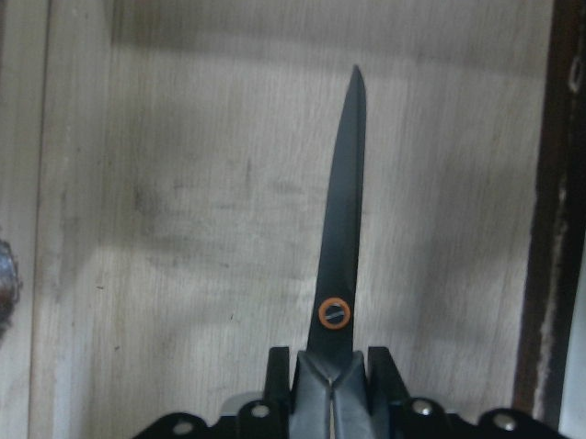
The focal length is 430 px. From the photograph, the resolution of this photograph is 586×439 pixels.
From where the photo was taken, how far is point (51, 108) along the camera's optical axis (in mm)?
153

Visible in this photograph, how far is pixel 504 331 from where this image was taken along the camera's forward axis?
22.0 centimetres

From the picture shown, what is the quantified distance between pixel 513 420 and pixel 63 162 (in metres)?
0.165

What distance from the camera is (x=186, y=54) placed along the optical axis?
0.632 feet

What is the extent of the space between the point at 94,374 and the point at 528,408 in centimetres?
18.5

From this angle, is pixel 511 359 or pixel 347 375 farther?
pixel 511 359

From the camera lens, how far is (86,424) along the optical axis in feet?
0.676

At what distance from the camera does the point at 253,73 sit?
196mm

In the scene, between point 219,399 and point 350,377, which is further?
point 219,399

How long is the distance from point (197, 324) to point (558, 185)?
161mm

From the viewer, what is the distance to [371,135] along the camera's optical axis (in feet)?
0.665

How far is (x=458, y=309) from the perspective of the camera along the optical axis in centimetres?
21.6

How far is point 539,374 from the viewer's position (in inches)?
5.25

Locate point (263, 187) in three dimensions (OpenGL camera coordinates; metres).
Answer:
(-0.014, 0.015, -0.201)

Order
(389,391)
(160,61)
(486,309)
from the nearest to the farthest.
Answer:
(389,391)
(160,61)
(486,309)

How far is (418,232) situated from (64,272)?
0.516 feet

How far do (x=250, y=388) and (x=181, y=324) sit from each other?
0.047 m

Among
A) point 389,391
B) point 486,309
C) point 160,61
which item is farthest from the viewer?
point 486,309

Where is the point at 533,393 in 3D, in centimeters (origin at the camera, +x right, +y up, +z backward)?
(7.7, -5.6, -13.5)

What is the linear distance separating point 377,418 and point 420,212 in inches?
4.17

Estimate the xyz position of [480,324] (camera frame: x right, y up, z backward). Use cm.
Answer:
(9.7, -5.4, -21.9)

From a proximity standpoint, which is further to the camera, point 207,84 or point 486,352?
point 486,352

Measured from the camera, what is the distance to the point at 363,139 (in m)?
0.141
